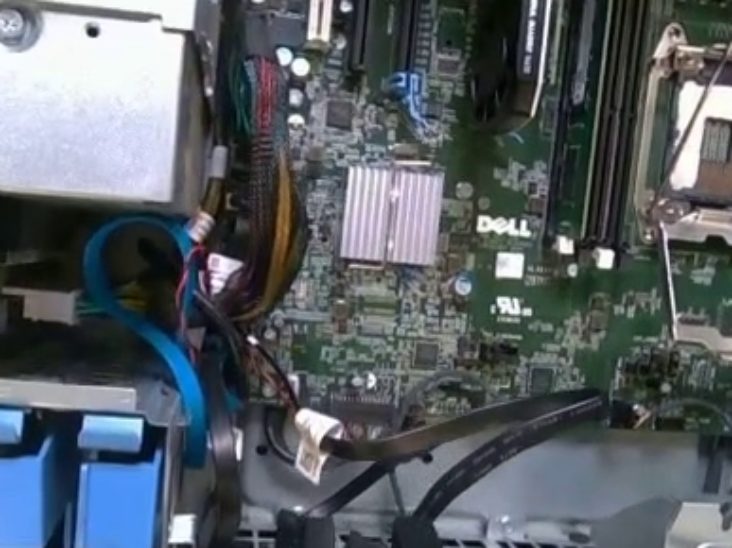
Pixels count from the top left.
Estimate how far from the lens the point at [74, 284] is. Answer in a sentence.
It's about 10.1 inches away.

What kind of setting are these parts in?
They are inside an opened computer case.

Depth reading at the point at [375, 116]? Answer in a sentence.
The camera is 13.4 inches from the point at [375, 116].

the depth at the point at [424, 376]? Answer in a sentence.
The camera is 13.9 inches from the point at [424, 376].

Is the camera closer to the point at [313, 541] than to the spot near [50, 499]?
Yes

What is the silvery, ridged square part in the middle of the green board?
It is a metal heatsink.

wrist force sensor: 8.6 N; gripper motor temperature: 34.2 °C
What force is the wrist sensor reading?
8.6 N

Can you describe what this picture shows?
It shows the inside of an open computer, with a green Dell motherboard, a finned metal block, bundled wires, a curved blue cable, black cables and blue plastic parts at the lower left.

